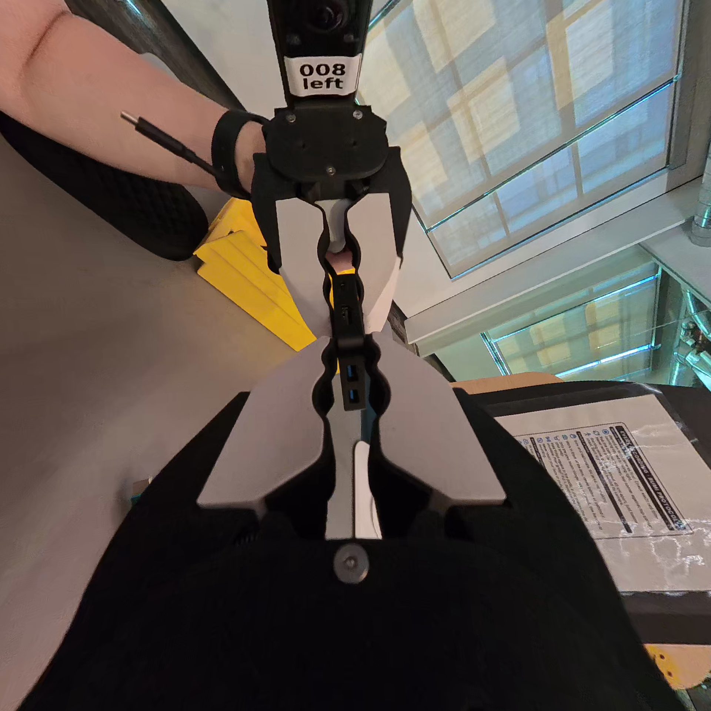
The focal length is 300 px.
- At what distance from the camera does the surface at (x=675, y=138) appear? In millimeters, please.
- 2451 mm
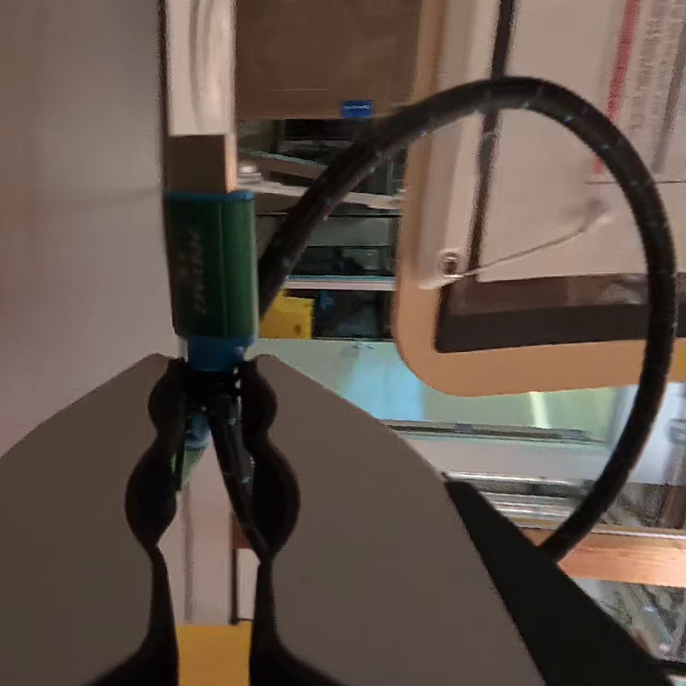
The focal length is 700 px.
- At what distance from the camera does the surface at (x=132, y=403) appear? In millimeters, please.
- 109 mm
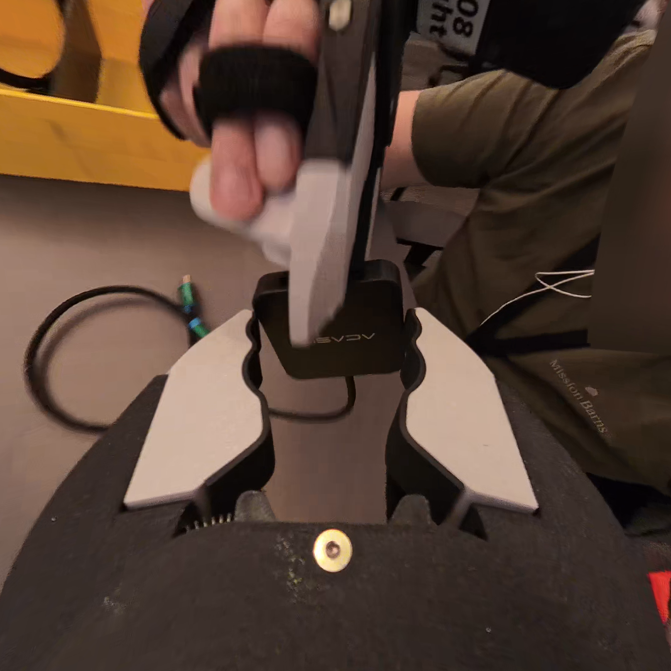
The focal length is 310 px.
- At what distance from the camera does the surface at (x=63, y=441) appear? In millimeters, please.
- 265 mm
